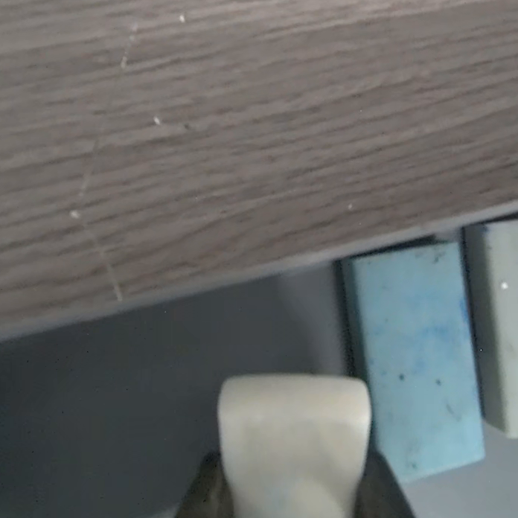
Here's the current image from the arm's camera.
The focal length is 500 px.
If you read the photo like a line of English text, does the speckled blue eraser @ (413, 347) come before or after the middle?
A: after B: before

A

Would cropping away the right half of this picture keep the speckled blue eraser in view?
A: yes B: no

B

